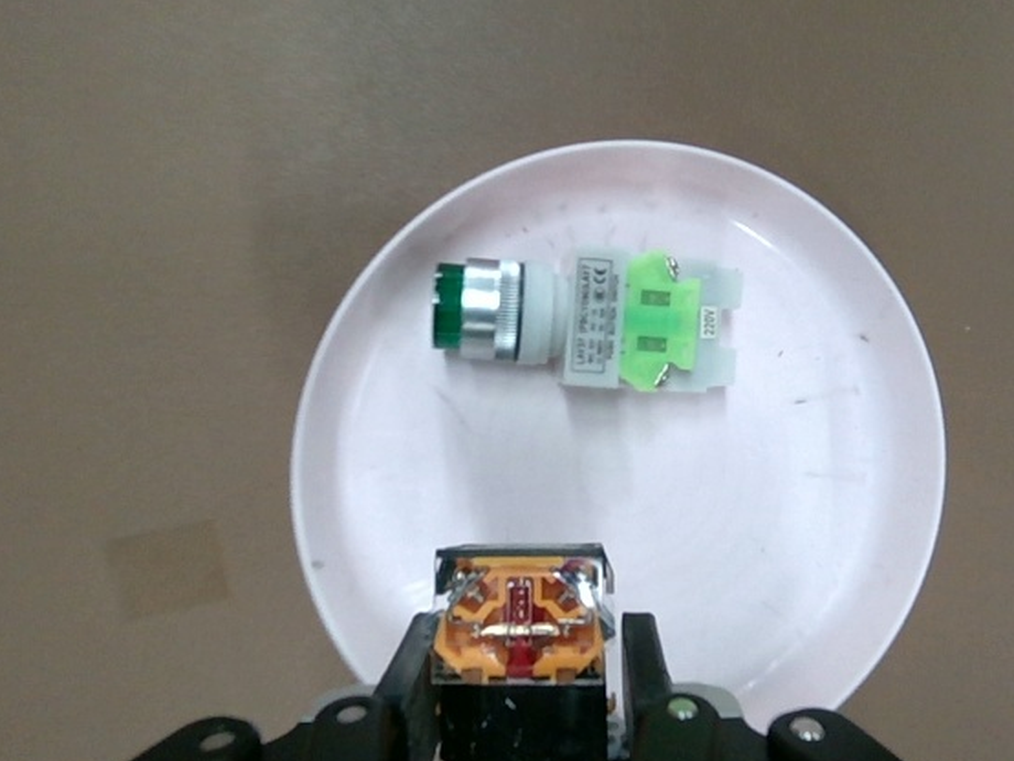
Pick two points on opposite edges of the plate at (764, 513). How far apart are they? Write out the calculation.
Real span ≈ 18.5 cm
Edges: (305, 388), (943, 460)
Span in pixels = √((943 − 305)² + (460 − 388)²) = 642 px
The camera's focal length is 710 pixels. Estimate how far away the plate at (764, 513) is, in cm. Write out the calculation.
Depth = focal length × real span / span in pixels = 710 × 18.5 / 642 = 20.5 cm
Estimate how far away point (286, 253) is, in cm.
20.1
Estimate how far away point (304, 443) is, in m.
0.191
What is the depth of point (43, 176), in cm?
19.2
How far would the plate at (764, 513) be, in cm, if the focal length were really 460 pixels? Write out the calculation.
Depth = focal length × real span / span in pixels = 460 × 18.5 / 642 = 13.3 cm
